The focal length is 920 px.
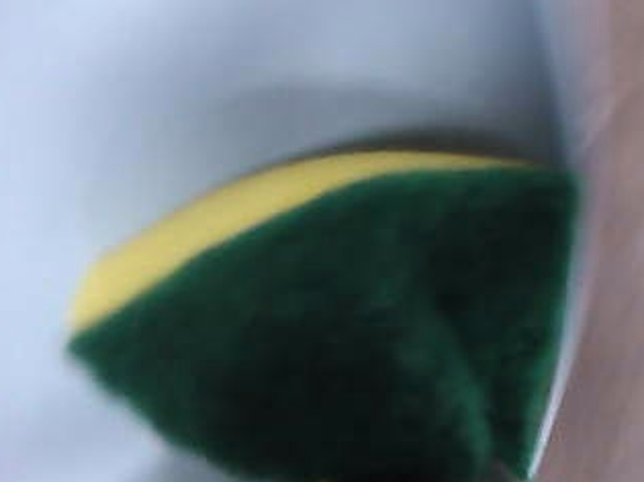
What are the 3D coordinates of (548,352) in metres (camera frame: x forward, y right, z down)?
(0.143, 0.036, 0.018)

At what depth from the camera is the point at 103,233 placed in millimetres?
231

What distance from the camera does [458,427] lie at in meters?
0.124

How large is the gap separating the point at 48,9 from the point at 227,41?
41mm

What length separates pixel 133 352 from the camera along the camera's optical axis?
0.654ft

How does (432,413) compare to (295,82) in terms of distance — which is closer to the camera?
(432,413)

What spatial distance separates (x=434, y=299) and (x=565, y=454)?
0.132 m

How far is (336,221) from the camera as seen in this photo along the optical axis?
0.155 meters

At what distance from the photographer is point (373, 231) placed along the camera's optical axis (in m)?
0.150

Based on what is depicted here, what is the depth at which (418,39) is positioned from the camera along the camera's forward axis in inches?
9.94

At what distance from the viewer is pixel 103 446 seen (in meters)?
0.224

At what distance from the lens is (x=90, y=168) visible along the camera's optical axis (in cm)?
23.2

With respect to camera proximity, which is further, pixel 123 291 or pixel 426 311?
pixel 123 291

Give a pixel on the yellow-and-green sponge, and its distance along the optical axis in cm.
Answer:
[334,321], 14.5 cm

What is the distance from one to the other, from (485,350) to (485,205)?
2.5 centimetres

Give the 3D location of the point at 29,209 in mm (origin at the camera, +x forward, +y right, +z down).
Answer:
(228, -67, -7)

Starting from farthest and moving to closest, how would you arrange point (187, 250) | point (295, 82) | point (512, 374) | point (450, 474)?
point (295, 82) > point (187, 250) > point (512, 374) > point (450, 474)

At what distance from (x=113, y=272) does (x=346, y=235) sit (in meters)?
0.091
